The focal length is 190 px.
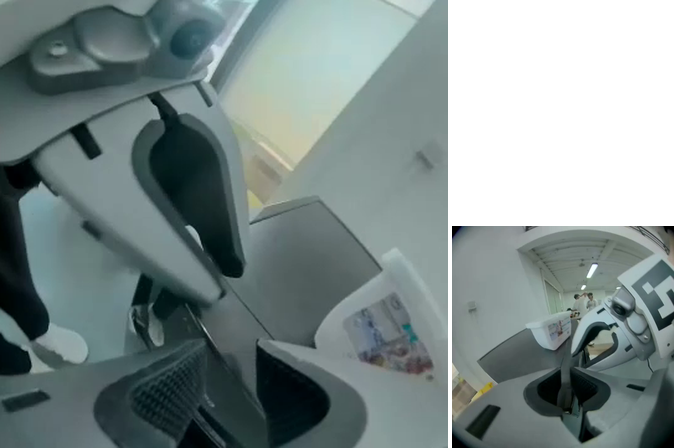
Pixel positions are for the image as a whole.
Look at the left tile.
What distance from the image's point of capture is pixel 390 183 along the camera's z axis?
57.6 centimetres

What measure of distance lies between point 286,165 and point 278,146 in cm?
13.2

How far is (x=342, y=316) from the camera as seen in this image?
113 mm

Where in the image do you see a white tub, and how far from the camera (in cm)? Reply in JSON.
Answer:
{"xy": [387, 334], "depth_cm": 8.2}

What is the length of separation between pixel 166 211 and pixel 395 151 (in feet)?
2.79

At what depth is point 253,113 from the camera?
3.752ft

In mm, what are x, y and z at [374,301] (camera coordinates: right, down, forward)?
(99, 49, 95)

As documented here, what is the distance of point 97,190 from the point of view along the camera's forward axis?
0.07 metres

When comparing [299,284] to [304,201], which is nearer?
[299,284]

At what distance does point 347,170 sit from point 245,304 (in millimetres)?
781

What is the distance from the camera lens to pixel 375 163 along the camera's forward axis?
23.58 inches

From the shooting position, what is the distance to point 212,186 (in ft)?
0.40

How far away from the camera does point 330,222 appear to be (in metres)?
0.37

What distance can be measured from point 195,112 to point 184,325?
137 millimetres

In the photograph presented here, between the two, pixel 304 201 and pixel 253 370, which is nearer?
pixel 253 370

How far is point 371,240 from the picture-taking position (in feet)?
2.17

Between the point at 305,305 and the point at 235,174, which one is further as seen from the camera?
the point at 305,305

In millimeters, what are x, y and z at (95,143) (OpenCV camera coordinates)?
(-53, -35, 68)
